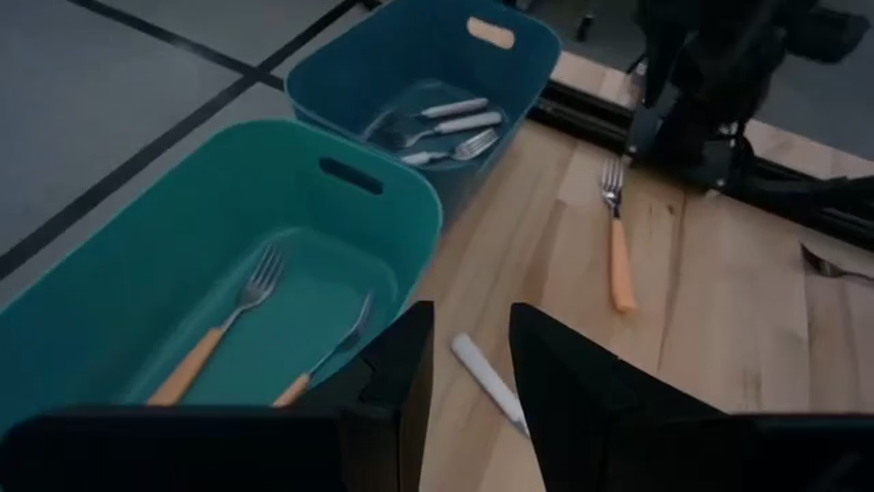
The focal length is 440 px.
claw tip to the silver fork at pixel (x=474, y=145) distance (cm) = 42.9
fingertips to the teal bin at pixel (x=280, y=186) (cm) = 32.1
